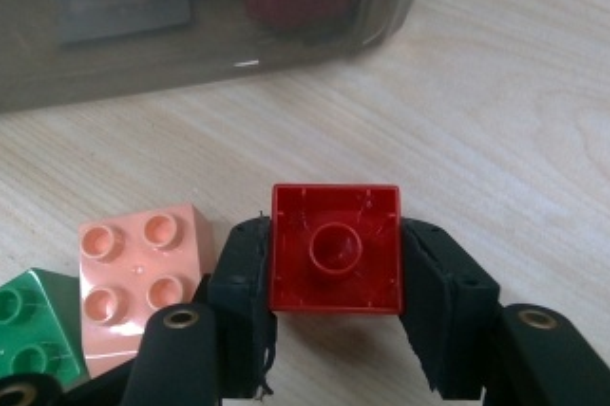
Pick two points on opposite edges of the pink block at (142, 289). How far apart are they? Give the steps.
True size ≈ 2.9 cm
Edges: (81, 301), (201, 278)
Size in the image = √((201 − 81)² + (301 − 278)²) = 122 px
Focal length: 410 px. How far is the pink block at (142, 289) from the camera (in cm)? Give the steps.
Distance from the camera = focal length × true size ÷ size in the image = 410 × 2.9 ÷ 122 = 9.7 cm
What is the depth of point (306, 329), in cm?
11.8
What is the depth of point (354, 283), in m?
0.092
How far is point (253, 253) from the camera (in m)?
0.083
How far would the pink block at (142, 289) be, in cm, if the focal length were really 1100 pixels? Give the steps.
Distance from the camera = focal length × true size ÷ size in the image = 1100 × 2.9 ÷ 122 = 26.1 cm
